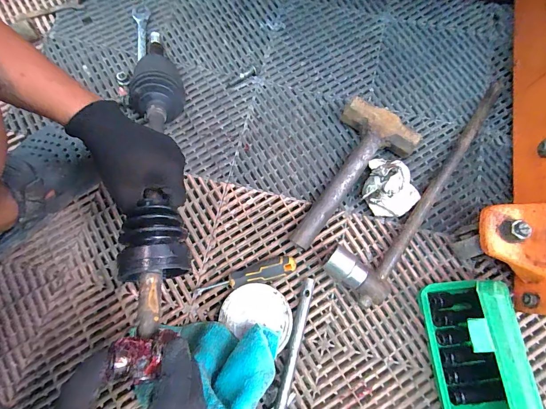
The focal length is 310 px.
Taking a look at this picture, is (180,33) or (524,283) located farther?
(180,33)

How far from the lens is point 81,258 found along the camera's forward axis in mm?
472

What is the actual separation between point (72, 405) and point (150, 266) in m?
0.114

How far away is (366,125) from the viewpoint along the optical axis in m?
0.493

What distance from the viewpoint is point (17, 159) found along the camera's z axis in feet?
1.389

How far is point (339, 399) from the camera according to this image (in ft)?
1.398

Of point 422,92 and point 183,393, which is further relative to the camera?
point 422,92

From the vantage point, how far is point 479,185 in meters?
0.510

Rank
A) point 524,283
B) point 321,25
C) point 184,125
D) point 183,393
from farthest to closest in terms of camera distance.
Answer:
point 321,25
point 184,125
point 524,283
point 183,393

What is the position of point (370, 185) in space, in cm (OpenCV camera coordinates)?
(14.8, -2.8, 46.7)

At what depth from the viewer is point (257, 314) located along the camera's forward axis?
1.447ft

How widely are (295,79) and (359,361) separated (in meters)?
0.472

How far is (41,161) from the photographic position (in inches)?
17.05

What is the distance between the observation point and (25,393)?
16.81 inches

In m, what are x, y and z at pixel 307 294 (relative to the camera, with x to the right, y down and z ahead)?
(0.049, 0.130, 0.444)

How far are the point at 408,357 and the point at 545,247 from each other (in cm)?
23.0

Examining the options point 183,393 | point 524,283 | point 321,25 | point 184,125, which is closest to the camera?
point 183,393

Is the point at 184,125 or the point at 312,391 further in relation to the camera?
the point at 184,125

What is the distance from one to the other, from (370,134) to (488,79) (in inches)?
10.90

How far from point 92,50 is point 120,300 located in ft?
1.464

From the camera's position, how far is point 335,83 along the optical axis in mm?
555

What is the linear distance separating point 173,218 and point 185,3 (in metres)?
0.482

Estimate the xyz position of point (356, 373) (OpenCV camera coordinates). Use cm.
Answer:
(11.8, 23.8, 43.3)
